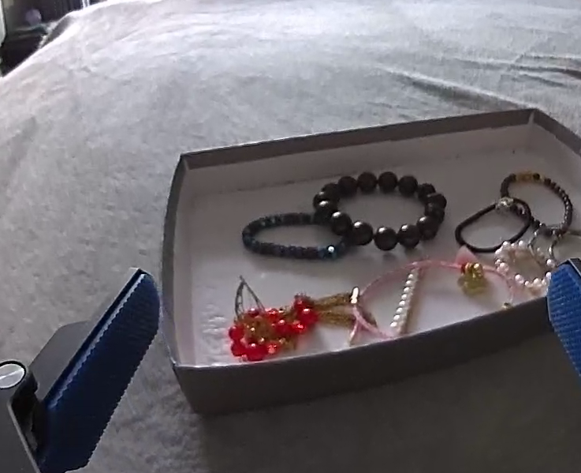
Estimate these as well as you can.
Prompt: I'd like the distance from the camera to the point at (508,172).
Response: 35.3 cm

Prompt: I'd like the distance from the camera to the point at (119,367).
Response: 9.5 cm

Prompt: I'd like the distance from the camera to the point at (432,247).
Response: 29.7 cm

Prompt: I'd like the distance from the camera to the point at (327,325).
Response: 25.4 cm

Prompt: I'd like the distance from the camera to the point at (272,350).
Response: 23.6 cm

